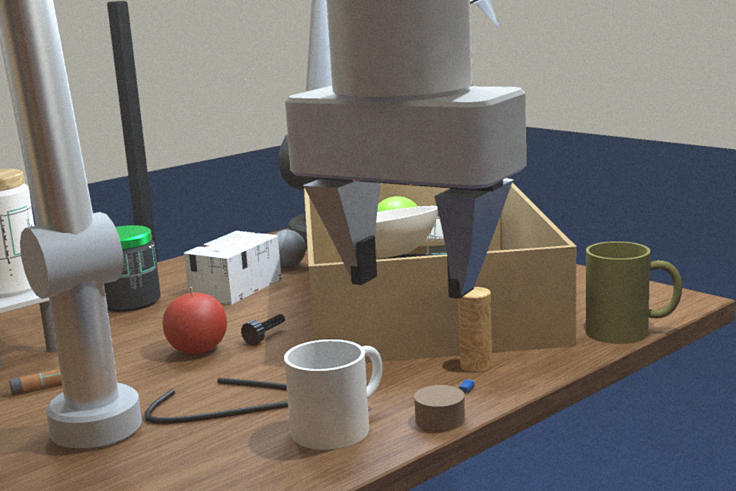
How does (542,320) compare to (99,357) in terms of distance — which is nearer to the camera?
(99,357)

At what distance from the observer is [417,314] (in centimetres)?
112.5

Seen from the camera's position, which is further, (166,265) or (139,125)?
(139,125)

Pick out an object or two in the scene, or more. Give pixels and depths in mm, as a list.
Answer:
- box [234,266]: 1354 mm
- ball [290,248]: 1481 mm

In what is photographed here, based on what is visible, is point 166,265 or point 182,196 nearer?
point 166,265

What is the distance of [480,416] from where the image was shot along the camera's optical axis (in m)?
0.990

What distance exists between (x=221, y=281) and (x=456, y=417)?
0.498 metres

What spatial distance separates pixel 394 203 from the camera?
1.345m

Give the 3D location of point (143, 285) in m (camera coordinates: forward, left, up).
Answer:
(1.351, 0.304, -0.055)

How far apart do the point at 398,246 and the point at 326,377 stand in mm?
317

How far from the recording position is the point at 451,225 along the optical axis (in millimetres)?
504

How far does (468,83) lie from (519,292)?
0.649 metres

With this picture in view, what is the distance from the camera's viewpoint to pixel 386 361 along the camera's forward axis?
113.7 centimetres

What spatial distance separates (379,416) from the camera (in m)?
1.003

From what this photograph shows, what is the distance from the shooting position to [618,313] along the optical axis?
113.9 centimetres

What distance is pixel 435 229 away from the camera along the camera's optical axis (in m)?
1.392

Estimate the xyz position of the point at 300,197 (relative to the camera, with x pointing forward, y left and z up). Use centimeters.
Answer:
(510.7, 34.8, 24.5)

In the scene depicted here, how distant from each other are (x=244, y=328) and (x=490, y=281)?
30.6cm
